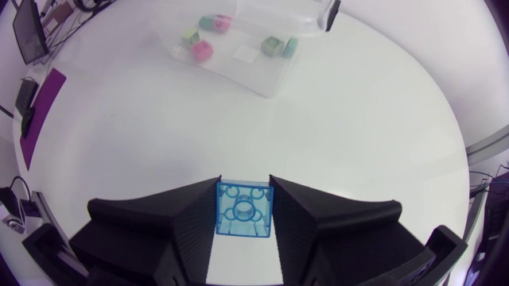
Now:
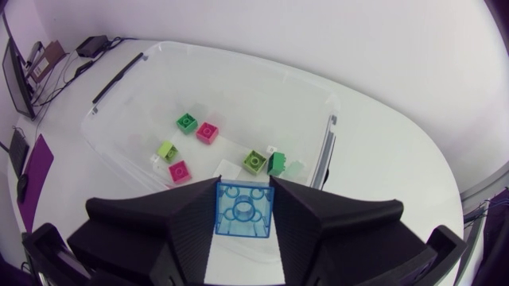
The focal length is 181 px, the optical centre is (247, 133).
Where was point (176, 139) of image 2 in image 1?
[199, 31]
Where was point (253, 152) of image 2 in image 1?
[271, 36]
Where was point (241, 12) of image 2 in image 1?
out of view
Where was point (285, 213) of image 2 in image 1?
on the gripper
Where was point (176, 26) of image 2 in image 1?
out of view
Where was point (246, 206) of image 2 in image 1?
moved
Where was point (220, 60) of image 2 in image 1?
out of view
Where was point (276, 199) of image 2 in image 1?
on the gripper
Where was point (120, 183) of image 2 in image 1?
[137, 73]
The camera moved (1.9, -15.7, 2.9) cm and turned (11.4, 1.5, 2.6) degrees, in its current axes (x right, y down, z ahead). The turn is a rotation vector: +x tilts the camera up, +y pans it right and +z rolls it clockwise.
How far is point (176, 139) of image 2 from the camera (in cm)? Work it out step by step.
In image 1: (199, 31)
Lens distortion: too large to triangulate
Estimated depth ≈ 35.3 cm
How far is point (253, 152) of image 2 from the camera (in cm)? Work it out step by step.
In image 1: (271, 36)
Lens distortion: too large to triangulate
Estimated depth ≈ 31.7 cm
